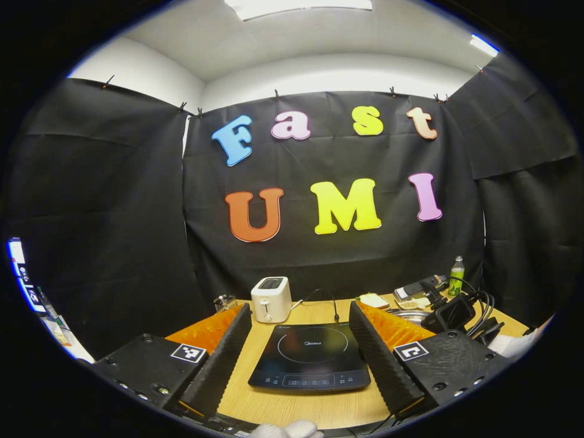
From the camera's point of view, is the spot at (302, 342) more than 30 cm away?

yes

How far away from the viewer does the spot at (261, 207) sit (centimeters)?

about 95.5 cm

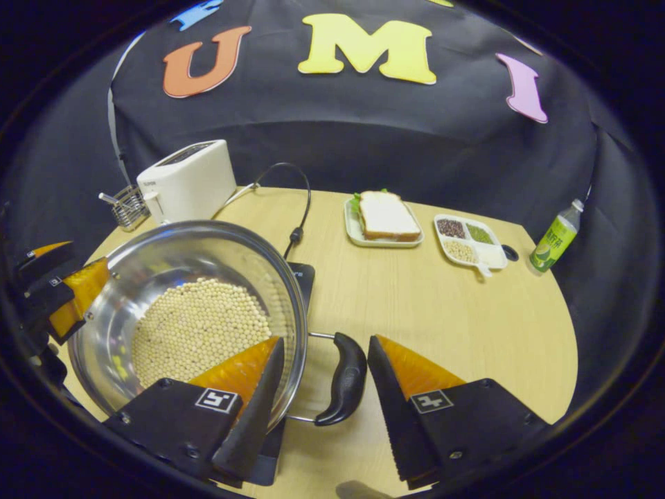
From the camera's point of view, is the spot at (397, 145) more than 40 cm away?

yes

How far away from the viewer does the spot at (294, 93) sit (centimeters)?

about 44.3 cm

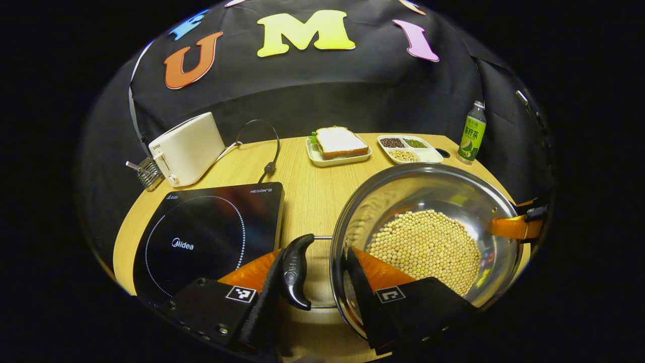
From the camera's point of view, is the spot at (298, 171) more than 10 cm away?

yes

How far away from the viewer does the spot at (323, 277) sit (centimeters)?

about 15.4 cm

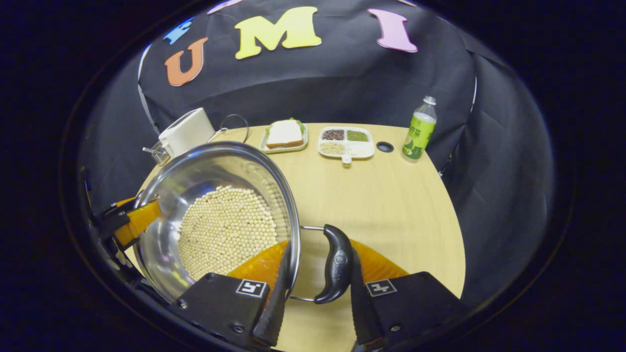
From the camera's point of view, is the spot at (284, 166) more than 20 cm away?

yes

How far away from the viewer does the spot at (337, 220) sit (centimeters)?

about 29.9 cm

